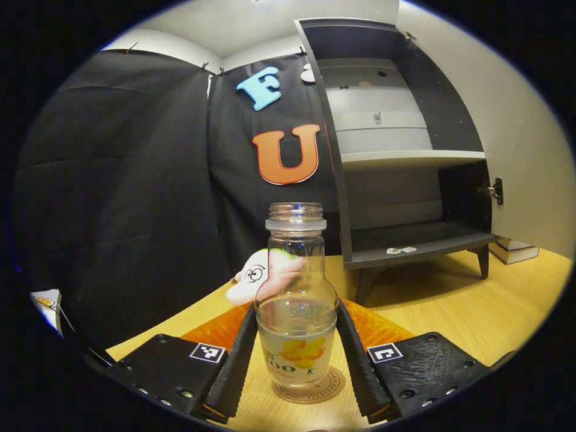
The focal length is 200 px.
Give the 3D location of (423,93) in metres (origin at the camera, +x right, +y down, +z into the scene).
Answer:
(0.432, -0.465, 0.385)

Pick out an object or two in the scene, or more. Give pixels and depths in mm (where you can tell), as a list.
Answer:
- door (532, 176)
- round coaster (334, 383)
- dark cabinet (400, 156): 267 mm

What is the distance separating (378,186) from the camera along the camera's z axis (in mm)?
502

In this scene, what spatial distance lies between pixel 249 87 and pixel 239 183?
0.631m

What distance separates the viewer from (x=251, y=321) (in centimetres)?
11.5

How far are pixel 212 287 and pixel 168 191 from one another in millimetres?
515

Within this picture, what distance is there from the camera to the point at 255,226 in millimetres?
811

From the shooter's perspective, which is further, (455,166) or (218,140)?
(218,140)

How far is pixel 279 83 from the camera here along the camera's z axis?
77.1 cm

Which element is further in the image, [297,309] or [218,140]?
[218,140]

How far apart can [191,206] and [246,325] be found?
76.3 cm

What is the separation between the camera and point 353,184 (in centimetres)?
52.0

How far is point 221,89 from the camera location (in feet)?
2.723

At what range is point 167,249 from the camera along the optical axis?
2.133 ft

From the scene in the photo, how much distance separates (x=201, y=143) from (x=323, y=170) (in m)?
0.586

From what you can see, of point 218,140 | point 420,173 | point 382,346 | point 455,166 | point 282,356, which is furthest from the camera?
point 218,140

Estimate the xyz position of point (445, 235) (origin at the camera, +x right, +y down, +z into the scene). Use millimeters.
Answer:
(353, 50, 324)

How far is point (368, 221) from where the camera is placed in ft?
1.724
